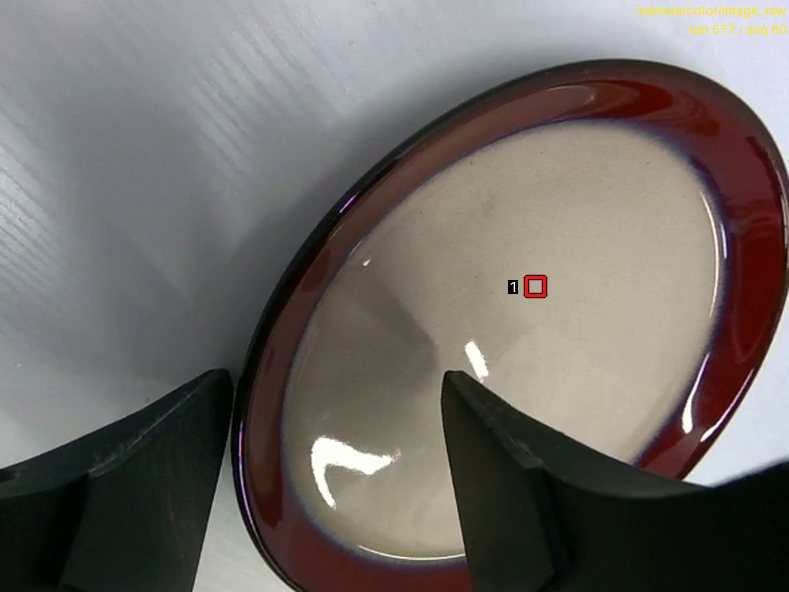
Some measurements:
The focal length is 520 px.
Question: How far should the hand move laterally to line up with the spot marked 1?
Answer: Right by 6.3 centimetres.

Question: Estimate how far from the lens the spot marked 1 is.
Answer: 16.8 centimetres.

